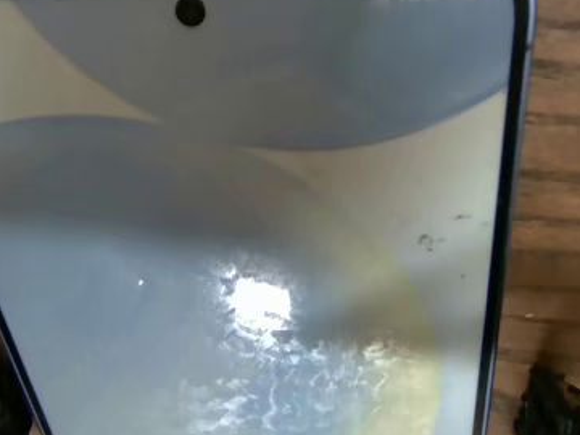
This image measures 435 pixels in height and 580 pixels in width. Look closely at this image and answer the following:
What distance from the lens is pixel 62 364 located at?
8.3 cm

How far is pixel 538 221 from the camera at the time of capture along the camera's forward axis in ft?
0.26

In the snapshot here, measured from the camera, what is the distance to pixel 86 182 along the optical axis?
68mm

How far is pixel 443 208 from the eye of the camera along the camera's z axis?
0.07 meters

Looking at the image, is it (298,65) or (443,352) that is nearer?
(298,65)

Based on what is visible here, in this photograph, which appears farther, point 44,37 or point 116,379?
point 116,379

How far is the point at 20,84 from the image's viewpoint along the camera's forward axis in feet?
0.20

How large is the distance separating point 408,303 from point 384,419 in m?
0.02

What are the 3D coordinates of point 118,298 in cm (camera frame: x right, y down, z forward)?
(-2.5, 1.2, 7.6)

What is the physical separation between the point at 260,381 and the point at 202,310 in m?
0.02

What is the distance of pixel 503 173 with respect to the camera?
0.222 feet

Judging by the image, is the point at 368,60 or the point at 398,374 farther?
the point at 398,374

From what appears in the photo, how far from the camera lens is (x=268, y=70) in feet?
0.20

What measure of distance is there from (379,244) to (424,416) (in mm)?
35

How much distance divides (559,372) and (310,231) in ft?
0.19

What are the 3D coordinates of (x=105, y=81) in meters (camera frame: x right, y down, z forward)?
(-0.022, -0.016, 0.062)

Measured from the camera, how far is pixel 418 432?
0.09m

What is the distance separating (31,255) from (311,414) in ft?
0.17

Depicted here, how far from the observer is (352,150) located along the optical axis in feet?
0.21

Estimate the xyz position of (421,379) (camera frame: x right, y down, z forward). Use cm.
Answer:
(2.1, 2.6, 8.3)
